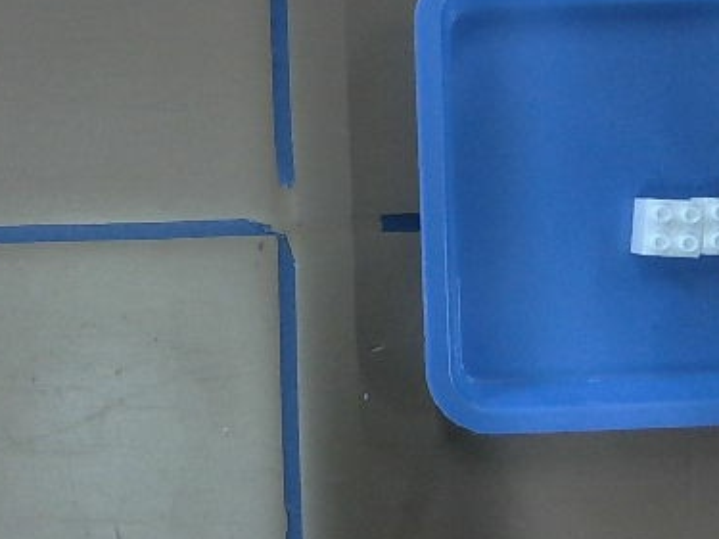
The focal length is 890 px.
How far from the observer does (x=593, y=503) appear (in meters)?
0.546

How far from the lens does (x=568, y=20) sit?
520 millimetres

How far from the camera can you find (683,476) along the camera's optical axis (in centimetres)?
54.9

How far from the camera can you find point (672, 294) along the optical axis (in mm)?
538

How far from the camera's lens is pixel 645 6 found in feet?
1.713

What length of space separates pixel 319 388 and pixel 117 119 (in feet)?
0.645

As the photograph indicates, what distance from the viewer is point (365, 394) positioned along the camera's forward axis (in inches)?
20.84

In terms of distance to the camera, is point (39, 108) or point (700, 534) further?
point (700, 534)

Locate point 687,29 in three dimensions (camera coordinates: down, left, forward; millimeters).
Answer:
(-138, -188, 526)

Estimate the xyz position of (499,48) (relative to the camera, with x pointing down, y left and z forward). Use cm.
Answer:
(-12.7, -8.0, 51.7)

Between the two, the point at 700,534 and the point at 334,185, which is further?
the point at 700,534

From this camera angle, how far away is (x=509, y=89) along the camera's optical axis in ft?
1.705

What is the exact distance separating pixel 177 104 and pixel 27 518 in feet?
0.856

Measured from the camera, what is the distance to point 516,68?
51.9cm

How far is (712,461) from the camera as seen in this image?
54.9cm

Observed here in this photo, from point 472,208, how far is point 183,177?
0.169 m

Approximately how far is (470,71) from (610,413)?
207 millimetres

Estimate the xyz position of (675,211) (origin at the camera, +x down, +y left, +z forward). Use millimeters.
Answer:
(-32, -176, 513)

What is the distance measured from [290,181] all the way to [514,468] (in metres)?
0.216

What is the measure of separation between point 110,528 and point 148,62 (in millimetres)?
276

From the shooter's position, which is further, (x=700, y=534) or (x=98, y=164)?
(x=700, y=534)
